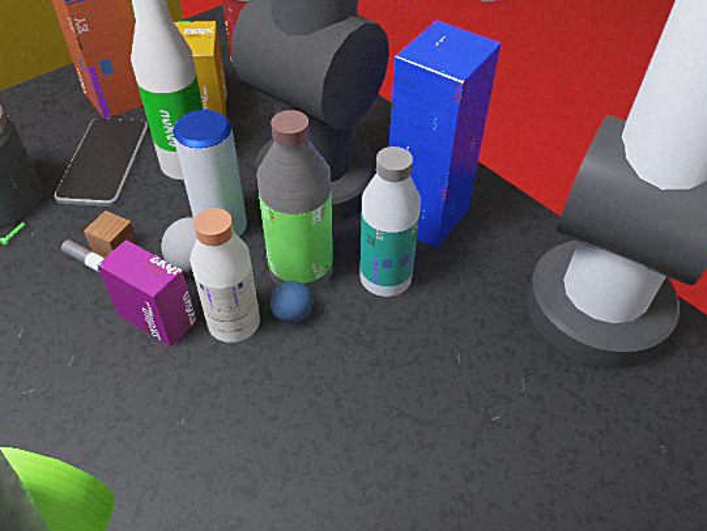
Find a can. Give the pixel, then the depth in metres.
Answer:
(211,165), 0.623 metres

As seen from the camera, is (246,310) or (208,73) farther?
(208,73)

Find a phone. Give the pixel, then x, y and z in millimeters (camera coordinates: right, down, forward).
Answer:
[102, 162], at (-285, -116, 775)

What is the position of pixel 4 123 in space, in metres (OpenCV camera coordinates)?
(-0.340, -0.138, 0.668)

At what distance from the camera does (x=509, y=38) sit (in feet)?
8.641

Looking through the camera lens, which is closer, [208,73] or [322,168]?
[322,168]

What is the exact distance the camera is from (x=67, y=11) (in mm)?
735

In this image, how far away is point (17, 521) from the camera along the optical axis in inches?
10.94

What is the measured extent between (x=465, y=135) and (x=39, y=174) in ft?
1.582

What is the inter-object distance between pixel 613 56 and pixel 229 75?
208.7 cm

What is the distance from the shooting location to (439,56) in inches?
22.68

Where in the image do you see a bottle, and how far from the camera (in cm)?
(295, 204), 57.4 cm

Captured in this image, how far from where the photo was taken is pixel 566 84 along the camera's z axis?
8.006 feet

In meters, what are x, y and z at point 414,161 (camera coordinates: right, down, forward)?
(0.058, -0.099, 0.643)

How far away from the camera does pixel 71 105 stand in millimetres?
857

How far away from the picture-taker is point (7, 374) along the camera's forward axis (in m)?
0.602

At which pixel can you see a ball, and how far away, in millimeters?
(292, 301), 613 millimeters

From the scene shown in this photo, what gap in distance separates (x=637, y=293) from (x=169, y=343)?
0.415m

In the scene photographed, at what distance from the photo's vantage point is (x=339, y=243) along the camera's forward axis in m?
0.708

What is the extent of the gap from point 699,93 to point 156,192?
21.49 inches
